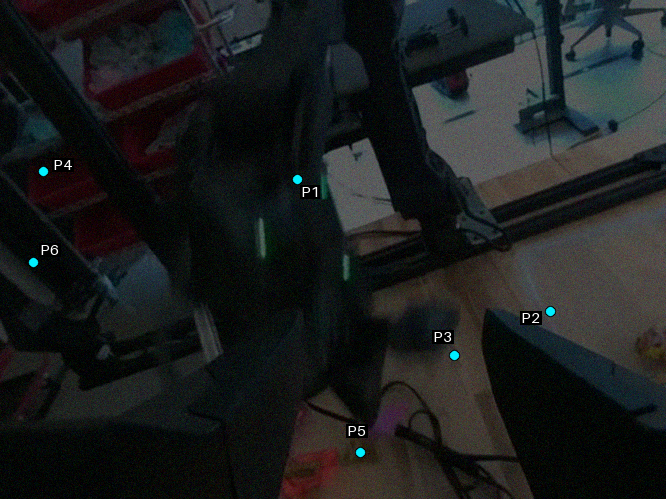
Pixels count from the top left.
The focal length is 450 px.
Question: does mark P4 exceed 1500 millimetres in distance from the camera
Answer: Yep

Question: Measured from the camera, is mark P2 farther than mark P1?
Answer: Yep

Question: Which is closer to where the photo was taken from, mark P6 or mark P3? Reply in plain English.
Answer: Mark P3, by the look of it.

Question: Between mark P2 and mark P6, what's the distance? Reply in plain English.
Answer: ~2969 millimetres

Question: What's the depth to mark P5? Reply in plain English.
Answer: About 498 millimetres.

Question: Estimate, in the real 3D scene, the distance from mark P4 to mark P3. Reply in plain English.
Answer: Around 2580 millimetres.

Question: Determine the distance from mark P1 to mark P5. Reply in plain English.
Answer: That's roughly 357 millimetres.

